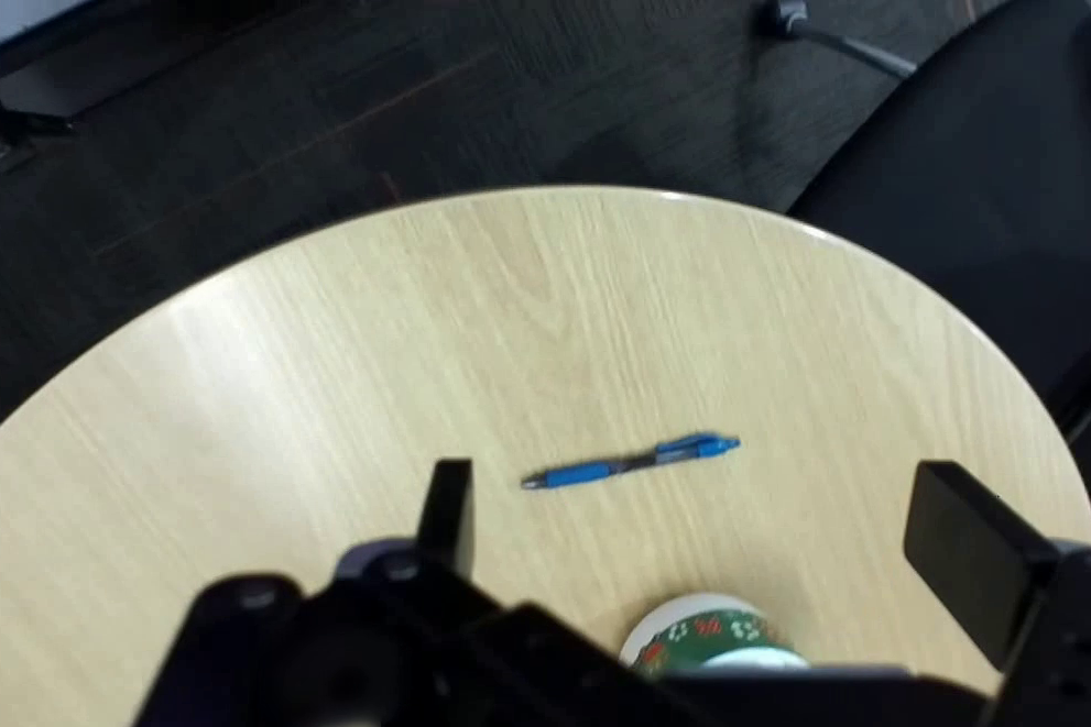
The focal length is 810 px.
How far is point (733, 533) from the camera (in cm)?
55.0
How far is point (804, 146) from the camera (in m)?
1.224
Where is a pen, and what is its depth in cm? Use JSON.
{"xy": [631, 463], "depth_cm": 49.9}
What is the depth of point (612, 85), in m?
1.137
